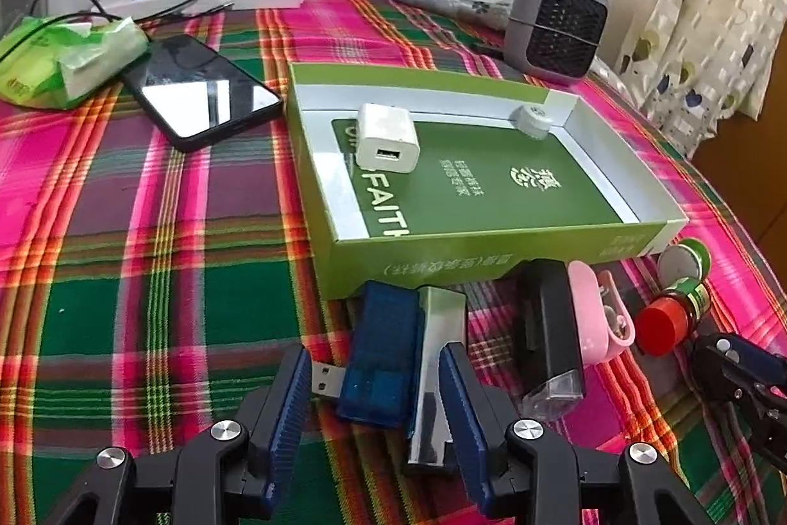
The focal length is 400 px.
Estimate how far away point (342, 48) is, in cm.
31.4
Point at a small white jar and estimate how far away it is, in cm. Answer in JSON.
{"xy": [532, 120], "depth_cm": 26.6}
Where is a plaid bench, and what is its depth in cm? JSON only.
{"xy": [118, 266], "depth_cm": 14.6}
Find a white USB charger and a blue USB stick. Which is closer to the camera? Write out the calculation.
White USB charger: at (386, 138), depth ≈ 20.0 cm
Blue USB stick: at (374, 362), depth ≈ 12.8 cm
Depths: 12.8 < 20.0
Closer to the camera: blue USB stick
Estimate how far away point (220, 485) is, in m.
0.061
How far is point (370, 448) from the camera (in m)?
0.123
